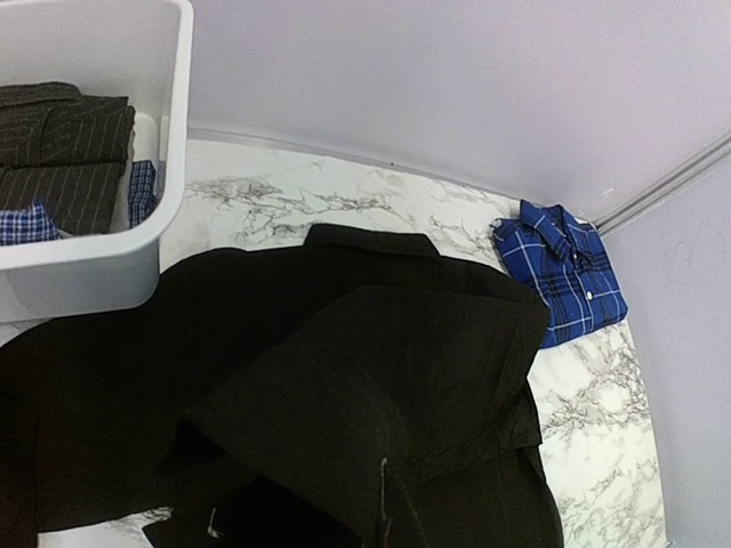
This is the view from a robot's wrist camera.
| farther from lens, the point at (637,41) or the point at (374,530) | the point at (637,41) |
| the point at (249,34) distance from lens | 31 centimeters |
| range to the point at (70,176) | 23 centimeters |
